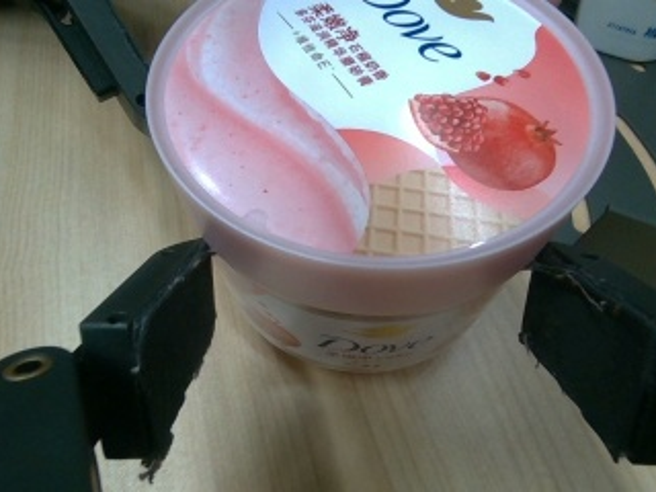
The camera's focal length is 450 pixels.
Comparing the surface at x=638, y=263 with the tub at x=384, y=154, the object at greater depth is the surface at x=638, y=263.
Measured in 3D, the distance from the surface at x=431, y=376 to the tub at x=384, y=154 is 9 cm.
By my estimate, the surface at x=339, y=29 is 9 cm from the camera.
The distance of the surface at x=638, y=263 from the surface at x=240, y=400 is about 13 cm.
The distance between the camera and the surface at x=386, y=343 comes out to 9 cm.
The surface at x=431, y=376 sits 14 cm from the camera.
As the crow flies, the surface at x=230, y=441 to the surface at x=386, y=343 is 7 cm.
